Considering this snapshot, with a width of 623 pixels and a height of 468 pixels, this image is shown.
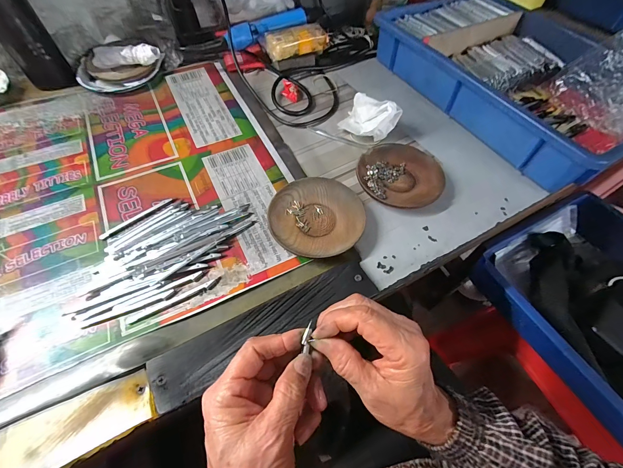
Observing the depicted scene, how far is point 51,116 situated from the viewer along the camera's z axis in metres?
0.458

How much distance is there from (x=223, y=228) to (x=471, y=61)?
53.0 cm

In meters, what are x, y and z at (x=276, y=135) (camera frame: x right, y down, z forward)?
(-0.053, -0.152, 0.454)

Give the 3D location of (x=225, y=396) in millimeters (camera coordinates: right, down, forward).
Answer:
(-57, 107, 194)

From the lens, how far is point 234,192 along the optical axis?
0.391 metres

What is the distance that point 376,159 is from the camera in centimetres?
41.8

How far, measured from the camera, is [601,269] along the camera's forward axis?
20.83 inches

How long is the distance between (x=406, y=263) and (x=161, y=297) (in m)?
0.270

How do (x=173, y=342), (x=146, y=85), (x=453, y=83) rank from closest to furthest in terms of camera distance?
(x=173, y=342), (x=453, y=83), (x=146, y=85)

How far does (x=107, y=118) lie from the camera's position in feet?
1.516

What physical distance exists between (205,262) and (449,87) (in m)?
0.448

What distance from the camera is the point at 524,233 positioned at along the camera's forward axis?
49.7cm

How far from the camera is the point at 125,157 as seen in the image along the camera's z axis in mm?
421

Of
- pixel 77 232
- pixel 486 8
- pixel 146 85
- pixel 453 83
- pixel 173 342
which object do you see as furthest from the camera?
pixel 486 8

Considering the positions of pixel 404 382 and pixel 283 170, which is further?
pixel 283 170

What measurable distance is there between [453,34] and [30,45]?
0.680 meters

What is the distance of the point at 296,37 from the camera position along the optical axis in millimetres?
506

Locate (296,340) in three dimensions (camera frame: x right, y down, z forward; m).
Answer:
(-0.012, 0.081, 0.224)

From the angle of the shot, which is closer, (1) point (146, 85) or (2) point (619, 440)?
(2) point (619, 440)

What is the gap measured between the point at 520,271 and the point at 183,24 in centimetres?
74.2

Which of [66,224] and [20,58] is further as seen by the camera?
[20,58]

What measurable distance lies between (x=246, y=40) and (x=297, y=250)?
413 mm

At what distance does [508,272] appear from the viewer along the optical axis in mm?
512
